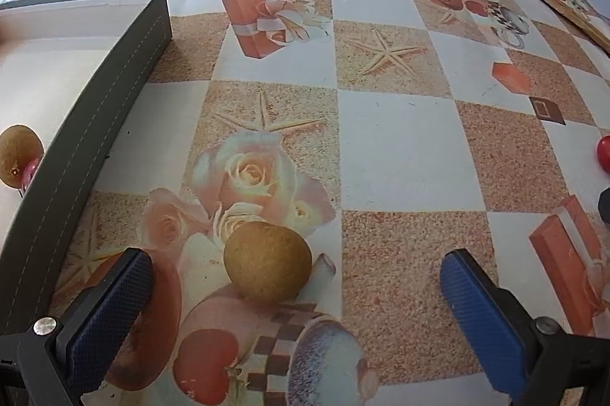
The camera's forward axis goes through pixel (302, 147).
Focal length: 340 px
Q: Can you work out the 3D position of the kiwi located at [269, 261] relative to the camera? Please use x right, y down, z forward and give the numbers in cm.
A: -0.8, 3.0, 9.5
